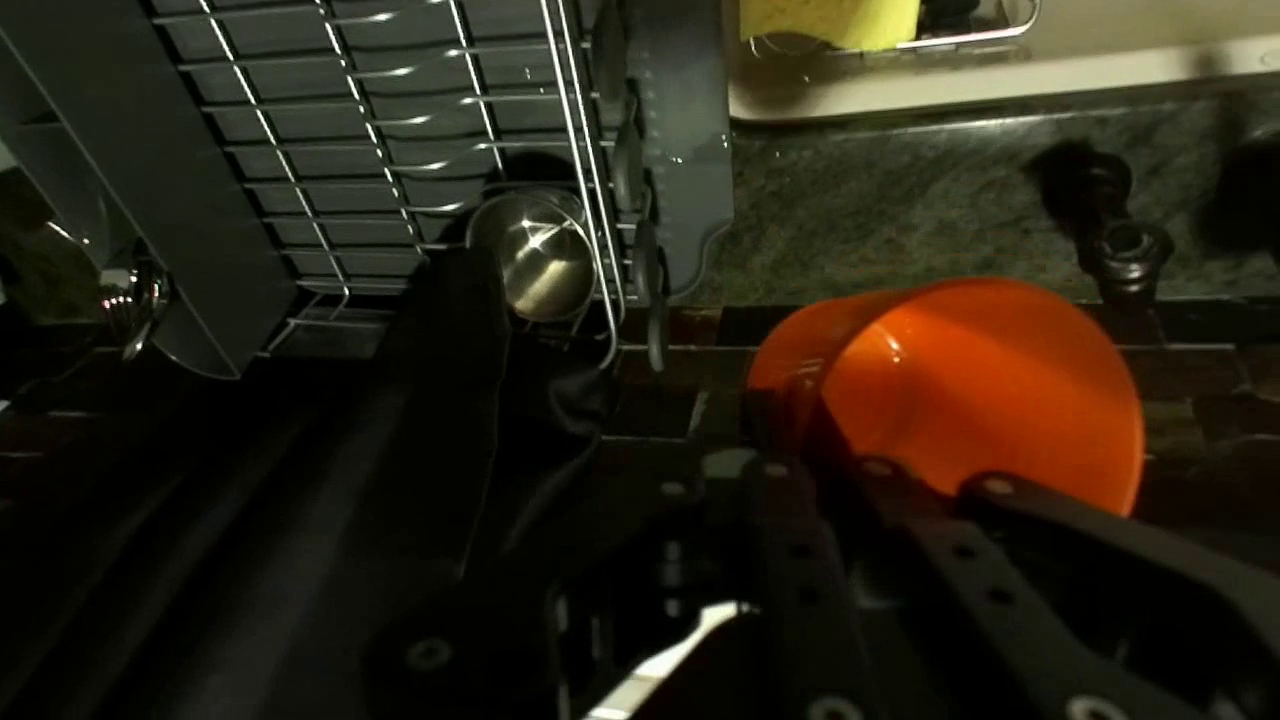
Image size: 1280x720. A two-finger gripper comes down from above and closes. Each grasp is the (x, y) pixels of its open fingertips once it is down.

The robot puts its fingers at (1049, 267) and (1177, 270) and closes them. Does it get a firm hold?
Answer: Yes

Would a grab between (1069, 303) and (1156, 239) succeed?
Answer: No

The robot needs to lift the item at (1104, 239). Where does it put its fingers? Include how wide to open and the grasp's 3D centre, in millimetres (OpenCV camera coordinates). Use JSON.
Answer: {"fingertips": [[1054, 255], [1176, 253]], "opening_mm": 54, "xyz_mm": [237, -55, 371]}

